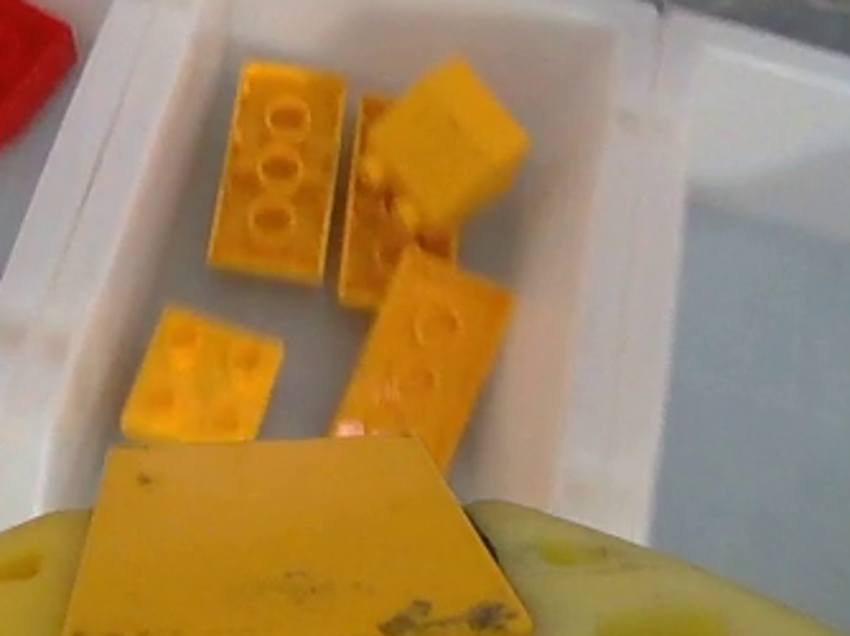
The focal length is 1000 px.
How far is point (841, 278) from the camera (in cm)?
31.1
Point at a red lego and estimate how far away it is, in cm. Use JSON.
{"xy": [6, 52], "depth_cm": 29.5}
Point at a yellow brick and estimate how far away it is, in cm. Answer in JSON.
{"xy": [441, 319], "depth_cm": 26.4}
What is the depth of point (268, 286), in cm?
29.2
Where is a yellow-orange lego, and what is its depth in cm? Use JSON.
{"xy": [202, 387], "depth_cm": 24.1}
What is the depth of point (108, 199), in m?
0.219
